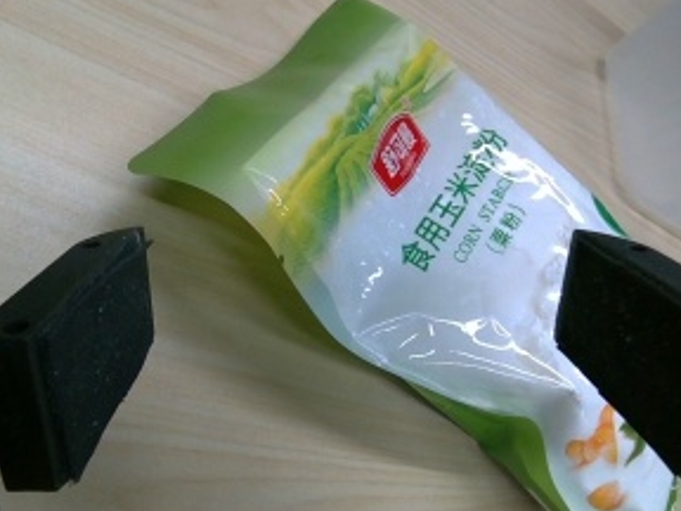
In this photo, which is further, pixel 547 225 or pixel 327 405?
pixel 547 225

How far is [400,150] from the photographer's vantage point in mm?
185

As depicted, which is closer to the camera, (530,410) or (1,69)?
(1,69)

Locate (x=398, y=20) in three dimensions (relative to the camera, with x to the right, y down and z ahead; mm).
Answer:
(22, -90, 197)

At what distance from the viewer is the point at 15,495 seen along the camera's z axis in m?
0.113

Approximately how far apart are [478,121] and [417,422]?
0.374 feet

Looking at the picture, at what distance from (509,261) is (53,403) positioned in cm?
15.3

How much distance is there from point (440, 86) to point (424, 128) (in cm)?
2.1

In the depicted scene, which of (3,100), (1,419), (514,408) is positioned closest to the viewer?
(1,419)

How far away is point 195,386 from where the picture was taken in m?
0.143

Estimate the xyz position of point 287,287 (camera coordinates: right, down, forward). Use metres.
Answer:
(-0.018, 0.011, 0.169)

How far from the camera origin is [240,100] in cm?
16.3

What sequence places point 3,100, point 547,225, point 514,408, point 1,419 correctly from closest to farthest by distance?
point 1,419
point 3,100
point 514,408
point 547,225

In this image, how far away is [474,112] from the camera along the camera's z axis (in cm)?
20.0

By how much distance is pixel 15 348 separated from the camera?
61mm

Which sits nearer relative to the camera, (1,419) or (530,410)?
(1,419)

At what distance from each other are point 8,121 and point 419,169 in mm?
130

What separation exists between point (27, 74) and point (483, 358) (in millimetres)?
162

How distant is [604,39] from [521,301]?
30.0 centimetres

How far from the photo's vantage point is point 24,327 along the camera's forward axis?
0.212 feet

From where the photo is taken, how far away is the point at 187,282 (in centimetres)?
15.1

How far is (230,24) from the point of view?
19.2cm

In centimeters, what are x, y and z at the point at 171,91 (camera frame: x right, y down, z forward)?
(-5.7, -5.5, 16.9)
